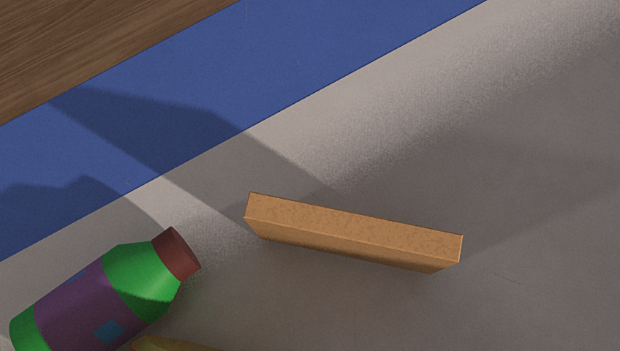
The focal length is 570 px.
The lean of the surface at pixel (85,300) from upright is 85°.
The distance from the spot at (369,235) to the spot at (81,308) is 16 cm.
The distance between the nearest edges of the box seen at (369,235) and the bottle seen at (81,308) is 4 cm.
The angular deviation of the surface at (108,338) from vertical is 36°.
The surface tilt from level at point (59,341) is 17°.
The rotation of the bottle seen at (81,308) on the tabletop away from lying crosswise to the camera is 36°.
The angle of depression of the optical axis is 76°.
